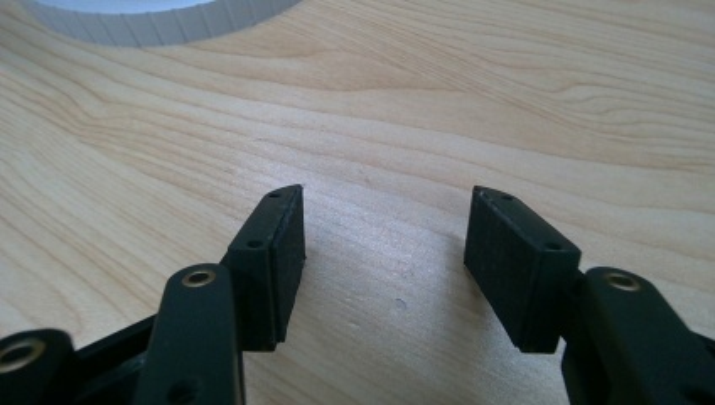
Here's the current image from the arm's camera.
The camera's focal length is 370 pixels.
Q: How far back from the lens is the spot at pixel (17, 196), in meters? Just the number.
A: 0.120
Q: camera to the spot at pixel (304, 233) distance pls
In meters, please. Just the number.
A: 0.113
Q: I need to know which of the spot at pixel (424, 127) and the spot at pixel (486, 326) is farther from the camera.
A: spot at pixel (424, 127)
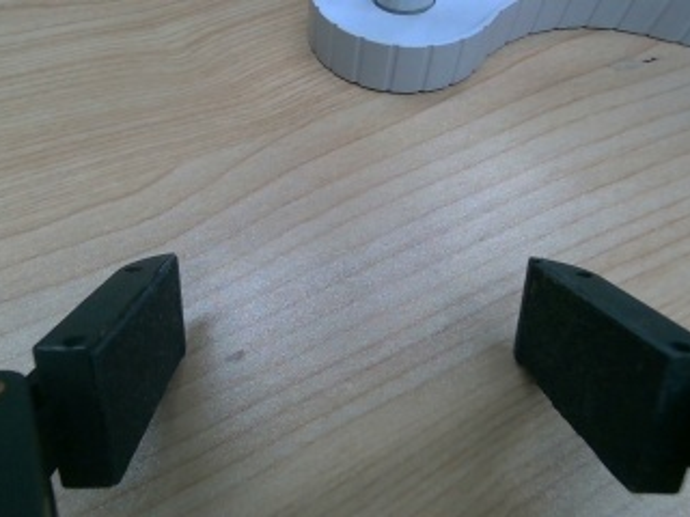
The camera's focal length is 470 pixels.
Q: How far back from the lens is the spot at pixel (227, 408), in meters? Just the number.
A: 0.137
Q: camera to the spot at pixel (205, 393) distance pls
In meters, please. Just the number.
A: 0.139
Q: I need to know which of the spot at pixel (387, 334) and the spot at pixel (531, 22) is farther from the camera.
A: spot at pixel (531, 22)
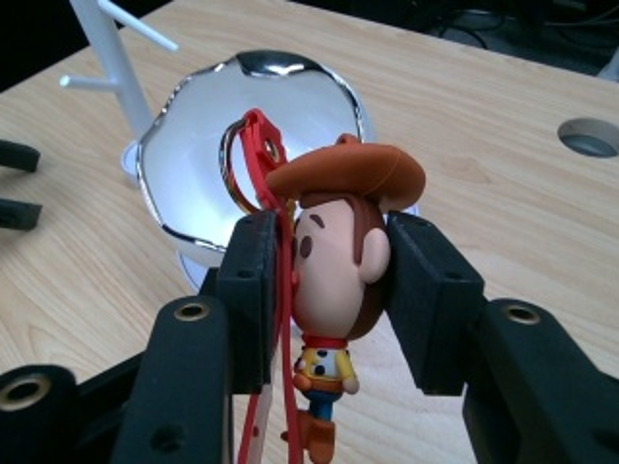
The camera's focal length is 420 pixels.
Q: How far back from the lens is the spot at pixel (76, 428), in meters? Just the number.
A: 0.060
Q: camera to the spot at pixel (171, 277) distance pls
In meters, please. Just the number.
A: 0.286
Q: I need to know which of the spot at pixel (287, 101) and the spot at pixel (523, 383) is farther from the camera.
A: spot at pixel (287, 101)
